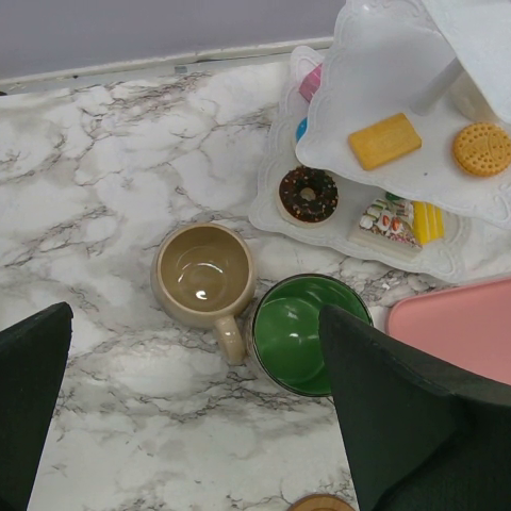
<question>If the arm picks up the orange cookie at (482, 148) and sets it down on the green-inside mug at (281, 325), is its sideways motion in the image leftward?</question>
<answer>yes</answer>
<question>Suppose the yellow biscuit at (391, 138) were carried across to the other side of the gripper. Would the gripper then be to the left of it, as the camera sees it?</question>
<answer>no</answer>
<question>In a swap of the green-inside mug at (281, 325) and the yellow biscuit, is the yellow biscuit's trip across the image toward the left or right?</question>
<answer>left</answer>
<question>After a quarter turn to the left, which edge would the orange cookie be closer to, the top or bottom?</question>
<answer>top</answer>
